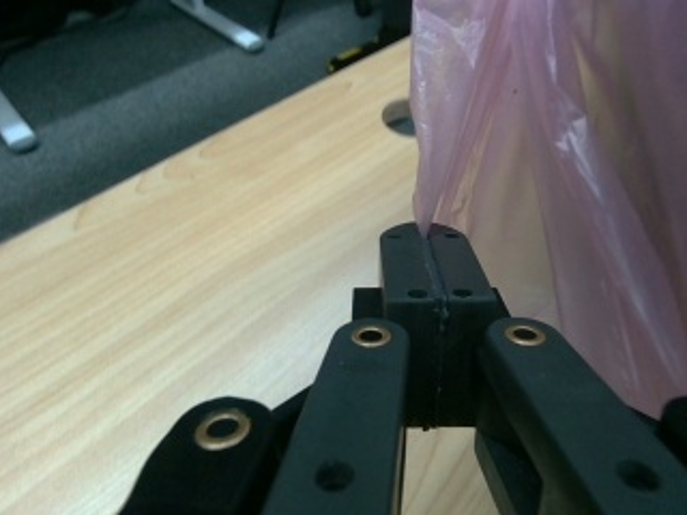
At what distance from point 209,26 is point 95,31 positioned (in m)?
0.40

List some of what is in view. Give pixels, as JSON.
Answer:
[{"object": "pink bag", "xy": [615, 183]}]

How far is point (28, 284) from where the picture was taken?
10.35 inches

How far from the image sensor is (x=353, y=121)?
1.153ft

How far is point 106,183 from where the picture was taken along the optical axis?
1.27 m

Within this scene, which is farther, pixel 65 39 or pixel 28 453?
pixel 65 39

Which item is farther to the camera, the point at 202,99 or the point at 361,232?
the point at 202,99

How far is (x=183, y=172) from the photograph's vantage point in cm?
31.7

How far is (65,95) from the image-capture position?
1.50 meters

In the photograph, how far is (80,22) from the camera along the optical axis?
1.78 m

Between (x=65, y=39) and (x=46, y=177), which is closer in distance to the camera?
(x=46, y=177)

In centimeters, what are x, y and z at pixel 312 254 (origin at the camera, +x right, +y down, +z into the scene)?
(-1.7, -0.2, 27.1)

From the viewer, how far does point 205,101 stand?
1484mm

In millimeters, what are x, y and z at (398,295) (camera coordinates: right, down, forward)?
(11, 7, 88)

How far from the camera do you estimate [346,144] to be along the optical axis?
0.33 m

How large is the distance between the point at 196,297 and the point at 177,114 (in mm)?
1338

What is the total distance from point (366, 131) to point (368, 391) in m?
0.30

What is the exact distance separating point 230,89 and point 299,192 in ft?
4.47
